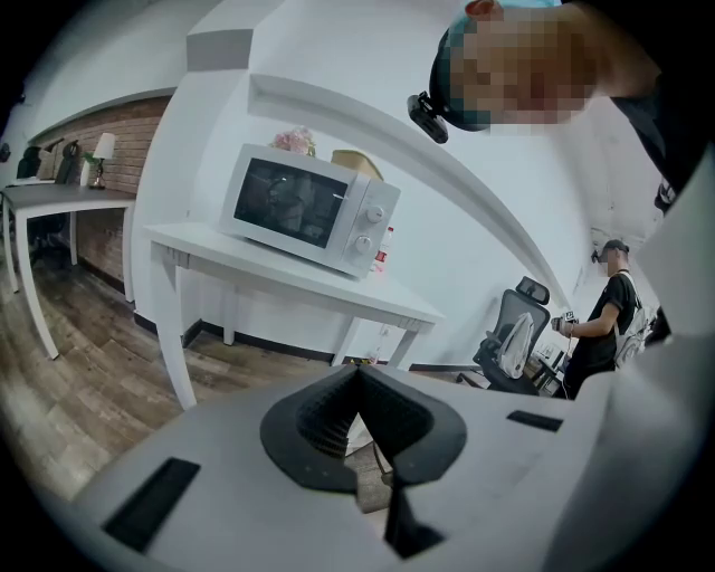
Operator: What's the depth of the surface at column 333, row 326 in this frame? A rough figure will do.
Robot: About 105 cm
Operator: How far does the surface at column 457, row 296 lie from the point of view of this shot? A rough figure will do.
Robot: About 120 cm
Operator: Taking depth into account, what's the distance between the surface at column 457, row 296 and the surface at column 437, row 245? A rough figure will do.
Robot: About 48 cm
